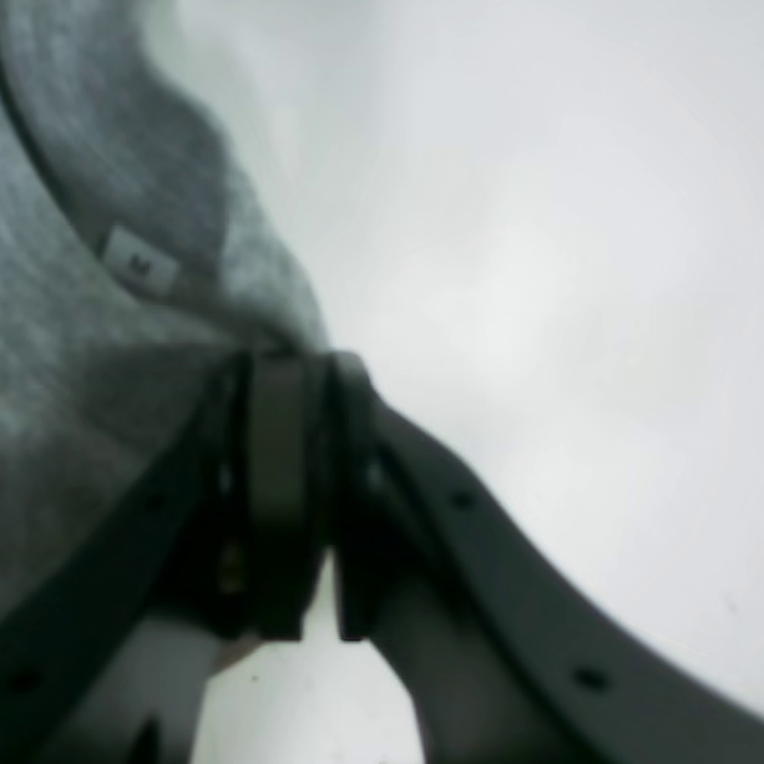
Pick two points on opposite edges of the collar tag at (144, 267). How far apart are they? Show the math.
Actual size ≈ 1.4 cm
Endpoints: (105, 244), (174, 285)
Size in the image = √((174 − 105)² + (285 − 244)²) = 80 px
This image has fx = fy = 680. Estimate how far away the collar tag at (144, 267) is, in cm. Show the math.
Distance from the camera = focal length × actual size ÷ size in the image = 680 × 1.4 ÷ 80 = 11.9 cm
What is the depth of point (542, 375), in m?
0.159
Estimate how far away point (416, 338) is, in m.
0.151
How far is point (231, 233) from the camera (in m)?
0.120
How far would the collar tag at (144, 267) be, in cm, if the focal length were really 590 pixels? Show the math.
Distance from the camera = focal length × actual size ÷ size in the image = 590 × 1.4 ÷ 80 = 10.3 cm
